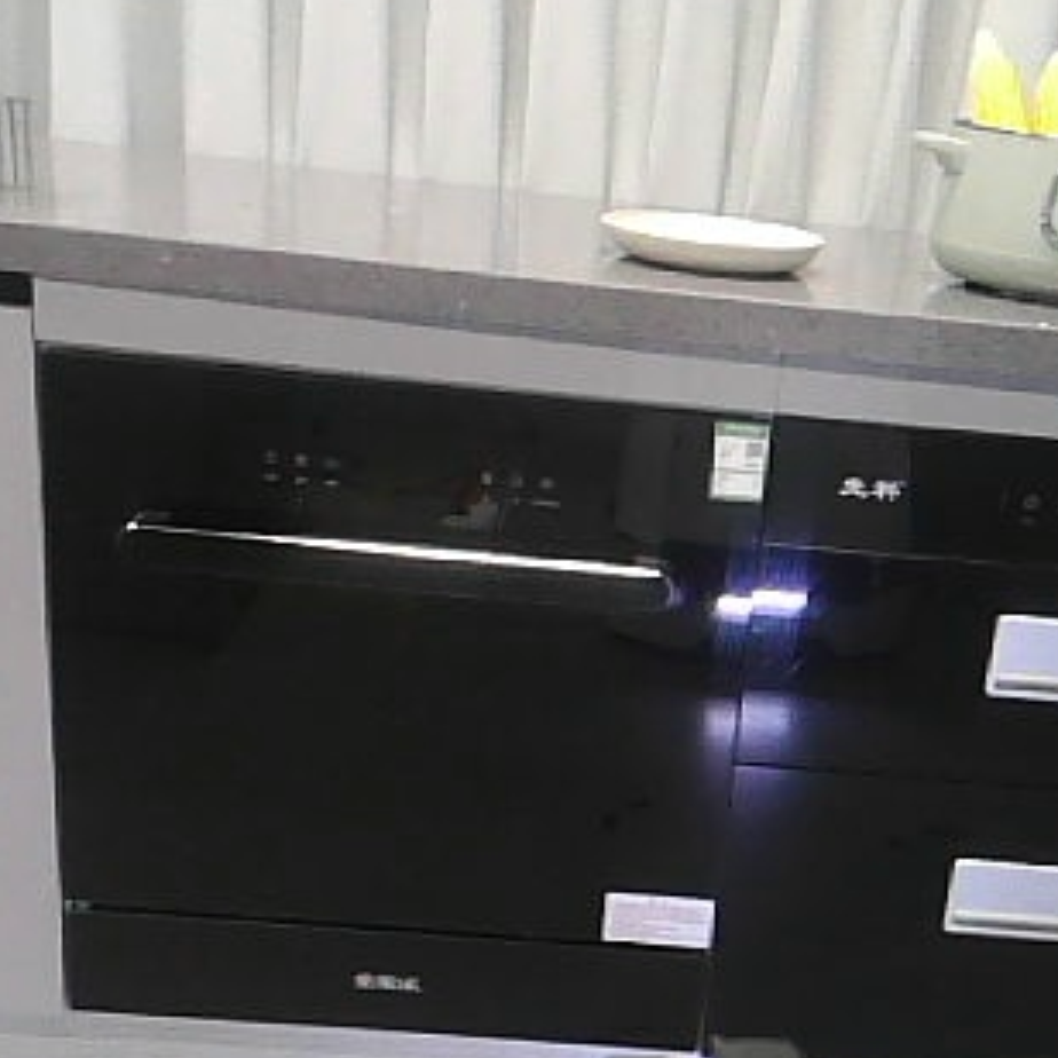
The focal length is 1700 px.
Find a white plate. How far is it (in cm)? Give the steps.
Position in the image: (781, 249)
Edge pixels: (607, 228), (808, 257)
Apparent span = √((808 - 607)² + (257 - 228)²) = 203 px
True span ≈ 17.0 cm
Distance from the camera = focal length · true span / apparent span = 1700 · 17.0 / 203 = 142.4 cm
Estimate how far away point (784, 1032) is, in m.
1.611
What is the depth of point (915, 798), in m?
1.513
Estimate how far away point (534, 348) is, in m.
1.347
